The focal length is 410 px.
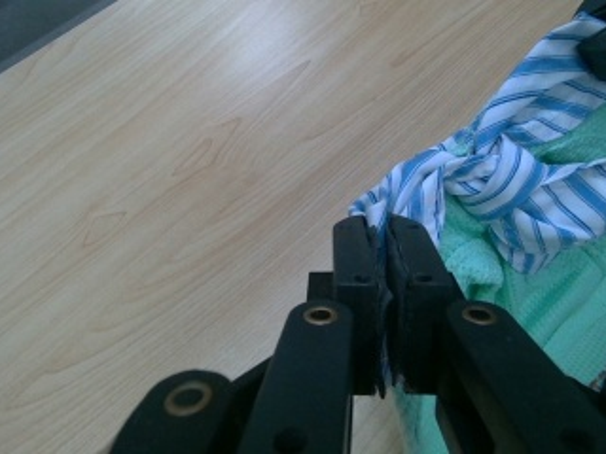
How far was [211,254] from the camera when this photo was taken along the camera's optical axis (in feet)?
0.800

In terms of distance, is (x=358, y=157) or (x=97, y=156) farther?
(x=97, y=156)

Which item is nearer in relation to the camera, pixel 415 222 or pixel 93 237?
pixel 415 222

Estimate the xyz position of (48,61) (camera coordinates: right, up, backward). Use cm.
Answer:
(-20.0, 13.1, -33.6)

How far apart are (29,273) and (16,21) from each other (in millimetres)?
1294

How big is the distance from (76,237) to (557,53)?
0.864 feet

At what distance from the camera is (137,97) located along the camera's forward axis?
308 mm

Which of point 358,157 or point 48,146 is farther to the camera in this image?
point 48,146

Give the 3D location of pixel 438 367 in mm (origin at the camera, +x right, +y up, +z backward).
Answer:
(25, -26, -74)

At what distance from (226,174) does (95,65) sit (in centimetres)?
15.7

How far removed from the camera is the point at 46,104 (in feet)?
1.032

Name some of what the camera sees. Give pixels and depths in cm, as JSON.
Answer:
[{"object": "striped fabric", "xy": [510, 178], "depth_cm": 9.7}]

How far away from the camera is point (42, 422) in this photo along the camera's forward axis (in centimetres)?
21.3

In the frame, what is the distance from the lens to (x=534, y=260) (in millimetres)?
119

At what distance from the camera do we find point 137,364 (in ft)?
0.723

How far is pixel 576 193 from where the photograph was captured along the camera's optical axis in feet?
0.335

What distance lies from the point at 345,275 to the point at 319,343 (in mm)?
17

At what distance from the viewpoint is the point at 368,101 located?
0.282 m
